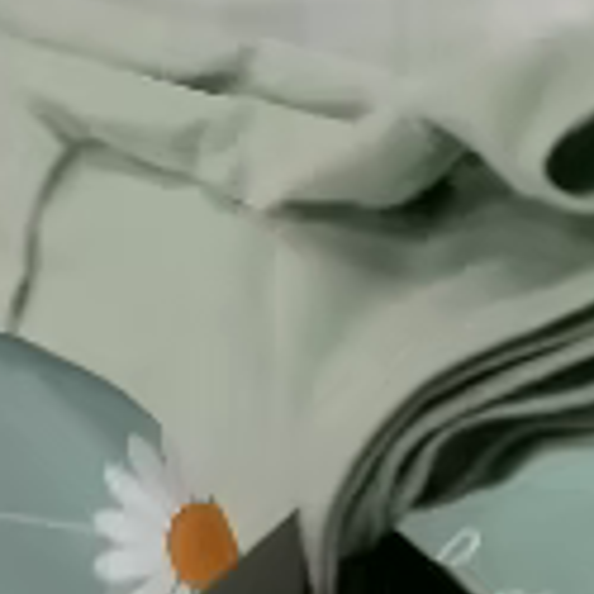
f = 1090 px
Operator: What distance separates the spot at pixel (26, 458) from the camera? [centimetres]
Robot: ~51.4 centimetres
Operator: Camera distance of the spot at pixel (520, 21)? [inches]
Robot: ~15.9 inches
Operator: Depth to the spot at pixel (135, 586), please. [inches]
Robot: ~19.0 inches
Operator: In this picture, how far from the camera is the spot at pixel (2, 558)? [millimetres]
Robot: ~522 millimetres
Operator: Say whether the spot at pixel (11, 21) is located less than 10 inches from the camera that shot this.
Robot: no
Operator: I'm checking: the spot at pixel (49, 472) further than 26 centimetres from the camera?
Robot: yes
